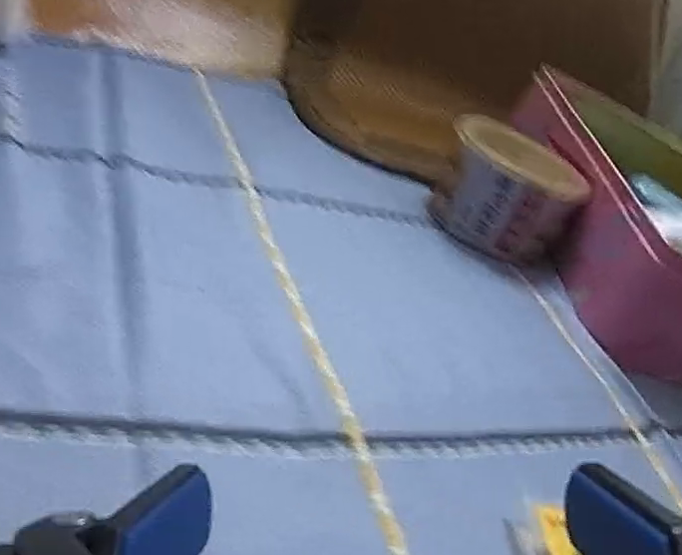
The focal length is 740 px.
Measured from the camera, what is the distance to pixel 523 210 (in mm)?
406

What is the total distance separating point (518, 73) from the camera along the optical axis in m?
0.63

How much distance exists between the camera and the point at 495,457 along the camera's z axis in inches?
10.68

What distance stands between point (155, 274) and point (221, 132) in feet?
0.52

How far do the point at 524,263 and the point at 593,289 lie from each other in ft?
0.15

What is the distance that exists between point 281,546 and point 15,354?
0.10 meters

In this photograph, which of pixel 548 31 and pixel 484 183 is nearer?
pixel 484 183

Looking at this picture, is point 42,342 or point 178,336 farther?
point 178,336

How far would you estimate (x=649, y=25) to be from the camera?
2.138ft

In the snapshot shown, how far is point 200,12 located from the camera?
53.6 centimetres

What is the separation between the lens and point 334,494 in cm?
22.6

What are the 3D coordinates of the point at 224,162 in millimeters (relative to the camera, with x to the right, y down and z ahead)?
(-61, -60, 384)

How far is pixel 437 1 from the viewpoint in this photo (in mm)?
574

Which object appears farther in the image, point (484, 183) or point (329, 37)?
point (329, 37)

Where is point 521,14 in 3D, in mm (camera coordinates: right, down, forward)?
(153, -229, 603)

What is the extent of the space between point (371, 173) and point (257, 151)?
0.08 metres

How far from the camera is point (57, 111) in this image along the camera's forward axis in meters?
0.36

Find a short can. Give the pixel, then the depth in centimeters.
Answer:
(511,188), 40.2 centimeters
